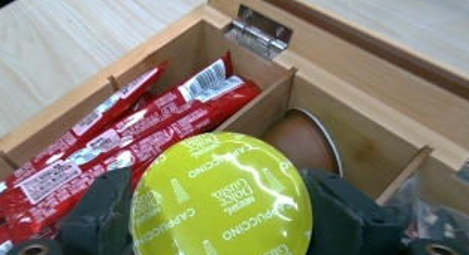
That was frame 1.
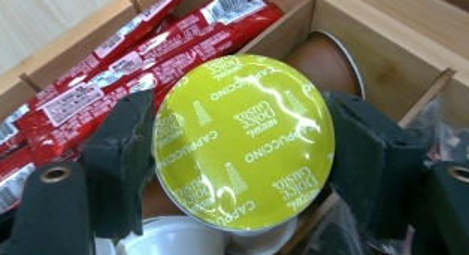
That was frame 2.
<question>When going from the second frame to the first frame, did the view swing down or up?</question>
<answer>up</answer>
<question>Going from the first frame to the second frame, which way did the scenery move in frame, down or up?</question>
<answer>up</answer>
